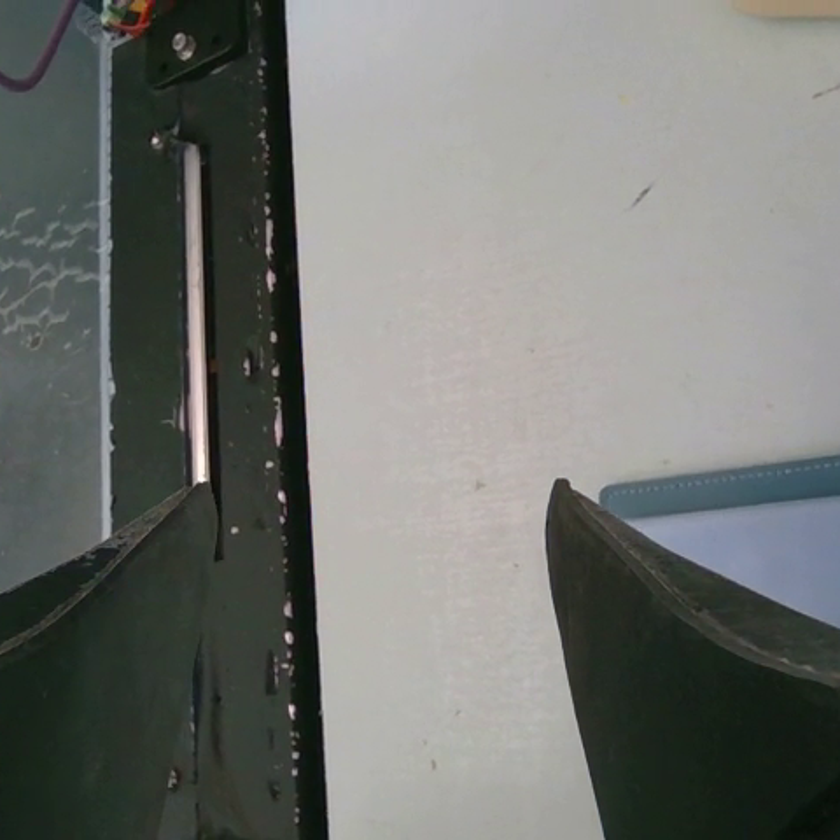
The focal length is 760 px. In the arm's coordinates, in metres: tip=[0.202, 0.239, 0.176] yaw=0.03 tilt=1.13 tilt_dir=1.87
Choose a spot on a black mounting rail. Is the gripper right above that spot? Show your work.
Black mounting rail: pixel (233, 263)
Where the gripper would land: (592, 524)
Gap right in the picture ≈ -0.184 m
Gap up in the picture ≈ 0.141 m
Picture right, in the arm's axes = (cos(yaw), sin(yaw)) = (cos(0.03), sin(0.03)) = (1.000, 0.030)
Picture up, in the arm's axes = (-sin(yaw), cos(yaw)) = (-0.030, 1.000)
Move = gap right * picture right + gap up * picture up = -0.184 * (1.000, 0.030) + 0.141 * (-0.030, 1.000) = (-0.188, 0.135) m
Target = tip + move = (0.202, 0.239) + (-0.188, 0.135) = (0.014, 0.374) m
Distance to move = sqrt((-0.188)^2 + 0.135^2) = 0.231 m
Lined up (within 0.02 m)? 0.231 >= 0.02, so no
